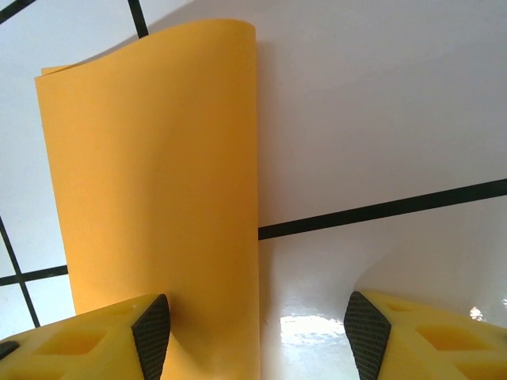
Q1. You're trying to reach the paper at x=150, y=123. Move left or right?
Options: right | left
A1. left

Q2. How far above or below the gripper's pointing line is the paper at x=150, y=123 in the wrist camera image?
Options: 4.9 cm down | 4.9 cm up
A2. 4.9 cm up

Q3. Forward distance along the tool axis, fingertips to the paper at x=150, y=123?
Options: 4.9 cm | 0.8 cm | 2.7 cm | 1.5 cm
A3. 2.7 cm

